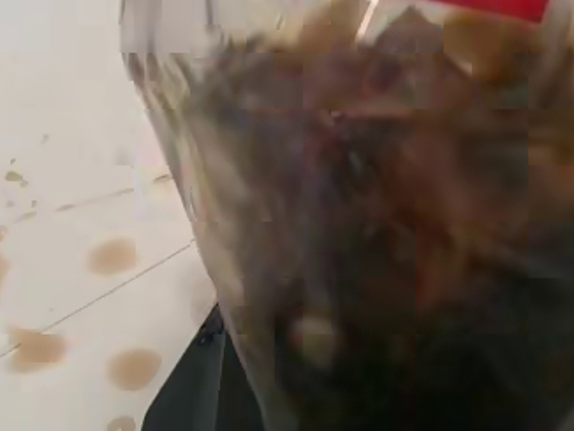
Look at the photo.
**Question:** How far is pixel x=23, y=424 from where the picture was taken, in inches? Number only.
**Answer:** 5.8

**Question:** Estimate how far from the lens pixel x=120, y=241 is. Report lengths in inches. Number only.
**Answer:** 7.5

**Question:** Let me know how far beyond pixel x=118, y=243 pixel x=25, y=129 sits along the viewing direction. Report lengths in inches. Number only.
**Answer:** 1.8

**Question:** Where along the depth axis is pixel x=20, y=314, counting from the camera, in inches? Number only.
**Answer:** 6.8

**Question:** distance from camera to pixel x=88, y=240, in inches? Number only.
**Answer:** 7.6

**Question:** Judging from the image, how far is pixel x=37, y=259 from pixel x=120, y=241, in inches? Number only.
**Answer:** 0.9

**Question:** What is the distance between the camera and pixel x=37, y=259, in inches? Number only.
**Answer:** 7.4

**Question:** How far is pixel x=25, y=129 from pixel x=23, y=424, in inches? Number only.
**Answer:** 4.7

